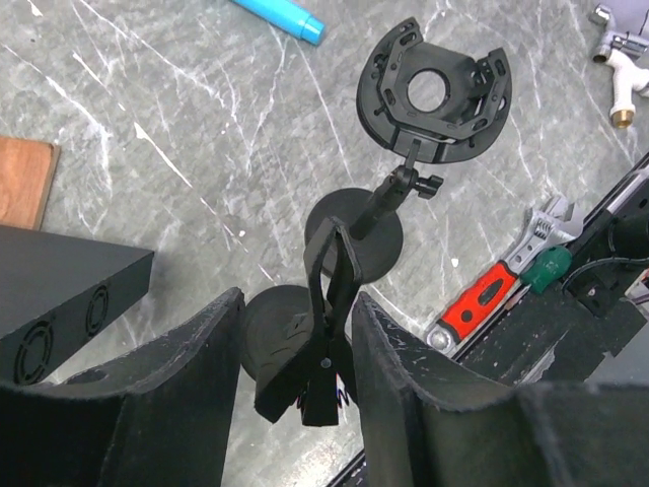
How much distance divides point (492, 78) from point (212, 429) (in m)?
0.279

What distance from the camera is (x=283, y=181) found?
1.638 feet

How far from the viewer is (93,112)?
0.484 metres

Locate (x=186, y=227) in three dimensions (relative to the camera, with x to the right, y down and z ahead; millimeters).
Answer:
(-150, -17, 472)

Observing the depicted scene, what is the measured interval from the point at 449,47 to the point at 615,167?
0.869 ft

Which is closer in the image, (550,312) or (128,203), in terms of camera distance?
(128,203)

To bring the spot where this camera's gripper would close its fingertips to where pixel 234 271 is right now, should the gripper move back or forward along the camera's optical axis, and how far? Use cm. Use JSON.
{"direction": "forward", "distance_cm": 32.1}

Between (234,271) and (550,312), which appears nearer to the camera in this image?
(234,271)

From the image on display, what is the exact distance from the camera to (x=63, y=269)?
0.318 m

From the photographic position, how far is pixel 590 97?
58.7 cm

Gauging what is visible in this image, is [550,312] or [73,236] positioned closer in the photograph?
[73,236]

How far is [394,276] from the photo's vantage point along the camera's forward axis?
0.494 metres

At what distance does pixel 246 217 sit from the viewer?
0.484 metres

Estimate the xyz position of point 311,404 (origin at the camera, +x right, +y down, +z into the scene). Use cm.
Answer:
(-0.5, 6.0, 16.3)

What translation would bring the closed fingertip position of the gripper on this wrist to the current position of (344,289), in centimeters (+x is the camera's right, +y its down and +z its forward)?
(1.6, -0.2, 0.7)

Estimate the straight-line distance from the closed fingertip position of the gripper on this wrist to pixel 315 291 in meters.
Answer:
0.013

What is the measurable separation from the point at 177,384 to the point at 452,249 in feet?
1.535

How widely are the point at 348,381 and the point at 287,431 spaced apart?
1.034 feet

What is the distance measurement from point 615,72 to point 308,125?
42.5cm

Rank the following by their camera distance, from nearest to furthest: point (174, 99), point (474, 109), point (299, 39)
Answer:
point (474, 109)
point (174, 99)
point (299, 39)

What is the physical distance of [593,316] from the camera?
1.686 ft

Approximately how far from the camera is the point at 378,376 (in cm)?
9.0

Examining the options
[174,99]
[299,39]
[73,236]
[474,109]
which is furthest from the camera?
[299,39]

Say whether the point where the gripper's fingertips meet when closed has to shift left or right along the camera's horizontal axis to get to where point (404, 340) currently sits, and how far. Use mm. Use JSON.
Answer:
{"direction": "right", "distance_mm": 27}

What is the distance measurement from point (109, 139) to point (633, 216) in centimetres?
60.9

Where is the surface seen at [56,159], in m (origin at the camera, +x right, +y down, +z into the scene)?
(-0.290, -0.090, 0.464)

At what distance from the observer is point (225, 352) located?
0.390 ft
